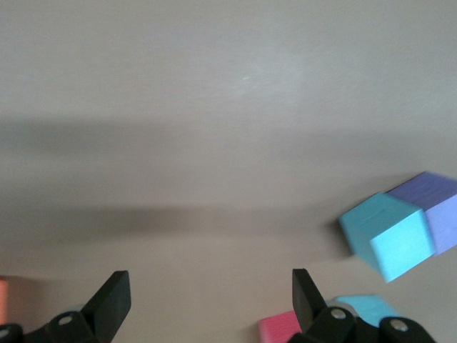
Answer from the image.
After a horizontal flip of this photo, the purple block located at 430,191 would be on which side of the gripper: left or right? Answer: left
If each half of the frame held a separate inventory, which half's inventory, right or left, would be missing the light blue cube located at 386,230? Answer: left
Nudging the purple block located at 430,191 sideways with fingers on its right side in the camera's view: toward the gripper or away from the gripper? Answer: toward the gripper
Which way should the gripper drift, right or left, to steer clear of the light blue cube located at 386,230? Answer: left
